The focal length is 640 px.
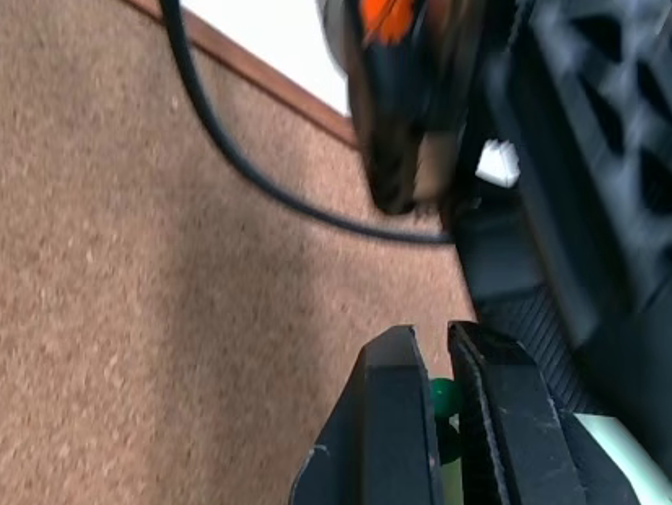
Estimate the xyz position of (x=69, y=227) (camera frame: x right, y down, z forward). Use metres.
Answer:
(-0.073, -0.007, 0.179)

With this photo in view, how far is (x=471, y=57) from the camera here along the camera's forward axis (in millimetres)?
98

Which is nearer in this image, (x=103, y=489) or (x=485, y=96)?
(x=485, y=96)

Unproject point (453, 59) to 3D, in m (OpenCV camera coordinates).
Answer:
(0.018, -0.030, 0.100)

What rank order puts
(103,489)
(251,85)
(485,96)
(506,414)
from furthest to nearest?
1. (251,85)
2. (103,489)
3. (485,96)
4. (506,414)

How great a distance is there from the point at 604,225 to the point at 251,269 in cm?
15.3

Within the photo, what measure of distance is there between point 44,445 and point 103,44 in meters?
0.141

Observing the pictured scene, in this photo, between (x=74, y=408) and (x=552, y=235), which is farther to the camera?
(x=74, y=408)

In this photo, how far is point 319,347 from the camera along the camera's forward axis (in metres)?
0.220

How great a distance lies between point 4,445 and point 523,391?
0.385ft

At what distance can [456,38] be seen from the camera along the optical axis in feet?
0.319

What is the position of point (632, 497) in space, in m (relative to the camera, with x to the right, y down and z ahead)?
(0.031, 0.025, 0.063)

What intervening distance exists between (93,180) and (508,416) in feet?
0.519

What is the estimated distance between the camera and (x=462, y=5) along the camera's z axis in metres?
0.092

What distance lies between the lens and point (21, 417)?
0.475ft

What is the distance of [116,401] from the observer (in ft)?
0.529

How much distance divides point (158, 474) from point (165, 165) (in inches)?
4.02

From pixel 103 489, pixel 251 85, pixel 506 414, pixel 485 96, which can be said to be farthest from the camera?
pixel 251 85

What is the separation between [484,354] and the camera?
79 mm

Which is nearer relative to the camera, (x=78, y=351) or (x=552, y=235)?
(x=552, y=235)

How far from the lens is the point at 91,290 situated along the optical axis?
173 millimetres

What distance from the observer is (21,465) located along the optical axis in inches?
5.48

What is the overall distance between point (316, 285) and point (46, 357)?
0.103 m
